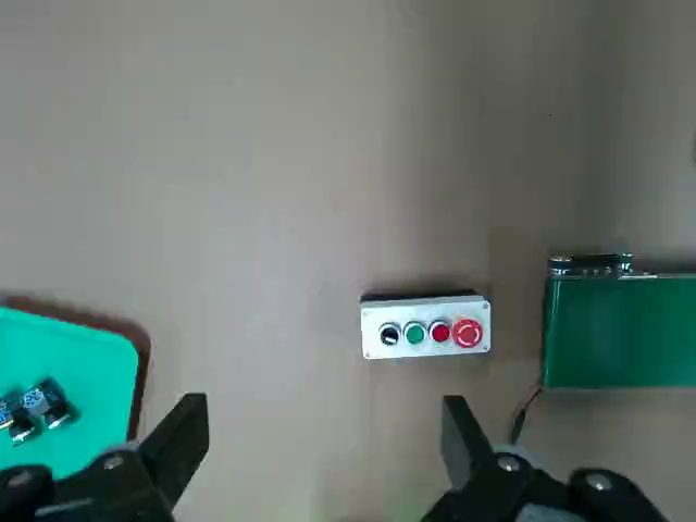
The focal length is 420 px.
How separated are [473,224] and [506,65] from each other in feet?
0.703

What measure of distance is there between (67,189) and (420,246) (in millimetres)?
509

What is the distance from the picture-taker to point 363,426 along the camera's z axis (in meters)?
0.656

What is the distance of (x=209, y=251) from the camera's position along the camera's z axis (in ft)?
1.999

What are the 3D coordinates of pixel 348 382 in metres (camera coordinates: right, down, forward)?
(-0.002, 0.176, 0.643)

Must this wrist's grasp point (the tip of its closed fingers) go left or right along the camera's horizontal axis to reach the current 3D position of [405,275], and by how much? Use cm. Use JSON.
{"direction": "right", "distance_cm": 8.8}

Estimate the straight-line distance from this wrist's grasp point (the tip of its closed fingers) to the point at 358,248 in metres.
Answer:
0.456

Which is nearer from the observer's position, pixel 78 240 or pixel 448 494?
pixel 448 494

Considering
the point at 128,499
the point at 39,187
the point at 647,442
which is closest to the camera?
the point at 128,499

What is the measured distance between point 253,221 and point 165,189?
0.132 m

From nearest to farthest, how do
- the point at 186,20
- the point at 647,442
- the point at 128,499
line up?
1. the point at 128,499
2. the point at 186,20
3. the point at 647,442

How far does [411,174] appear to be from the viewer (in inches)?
23.05

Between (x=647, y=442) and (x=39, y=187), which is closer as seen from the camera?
(x=39, y=187)

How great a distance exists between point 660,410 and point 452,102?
0.564 metres

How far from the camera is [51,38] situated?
56.0 centimetres

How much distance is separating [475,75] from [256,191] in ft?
1.106

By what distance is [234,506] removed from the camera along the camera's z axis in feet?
2.249

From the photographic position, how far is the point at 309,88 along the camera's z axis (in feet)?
1.859

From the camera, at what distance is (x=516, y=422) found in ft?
2.135

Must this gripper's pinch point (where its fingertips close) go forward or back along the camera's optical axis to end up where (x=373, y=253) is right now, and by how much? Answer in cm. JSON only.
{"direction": "forward", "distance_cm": 45.0}

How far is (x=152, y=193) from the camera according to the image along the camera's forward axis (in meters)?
0.595

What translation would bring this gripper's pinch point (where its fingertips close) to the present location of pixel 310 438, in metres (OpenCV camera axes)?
(-0.053, 0.219, 0.505)

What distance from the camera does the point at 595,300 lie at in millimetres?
550

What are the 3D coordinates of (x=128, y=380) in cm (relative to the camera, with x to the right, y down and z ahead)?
(-32.4, 16.6, 61.4)

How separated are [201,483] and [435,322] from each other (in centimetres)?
46.7

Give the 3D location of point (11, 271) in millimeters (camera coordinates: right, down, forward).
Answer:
(-501, 6, 619)

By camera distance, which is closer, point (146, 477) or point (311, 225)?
point (146, 477)
